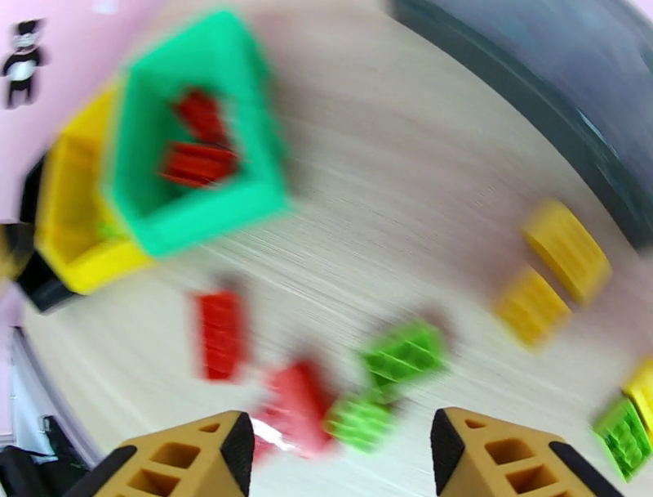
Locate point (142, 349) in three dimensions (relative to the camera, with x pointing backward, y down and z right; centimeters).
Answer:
(-26.5, 8.3, -17.7)

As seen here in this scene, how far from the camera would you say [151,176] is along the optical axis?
0.790ft

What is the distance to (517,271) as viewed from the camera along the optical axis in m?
0.197

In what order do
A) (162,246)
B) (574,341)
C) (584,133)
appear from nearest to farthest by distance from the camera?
(584,133)
(574,341)
(162,246)

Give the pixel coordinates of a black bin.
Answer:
[37, 282]

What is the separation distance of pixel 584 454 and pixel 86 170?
52.8 centimetres

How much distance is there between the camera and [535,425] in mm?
175

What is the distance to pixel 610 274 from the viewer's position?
176 millimetres

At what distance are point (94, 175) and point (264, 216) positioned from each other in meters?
0.251

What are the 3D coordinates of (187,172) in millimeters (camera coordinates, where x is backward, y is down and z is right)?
(-249, -67, -120)

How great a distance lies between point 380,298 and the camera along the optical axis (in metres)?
0.218

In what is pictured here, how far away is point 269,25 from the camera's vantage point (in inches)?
11.49

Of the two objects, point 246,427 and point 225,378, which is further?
point 225,378

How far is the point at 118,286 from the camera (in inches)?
11.25

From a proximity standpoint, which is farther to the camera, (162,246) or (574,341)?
(162,246)

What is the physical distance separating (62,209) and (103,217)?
58mm

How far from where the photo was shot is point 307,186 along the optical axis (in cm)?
24.5

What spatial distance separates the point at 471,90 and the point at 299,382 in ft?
0.780
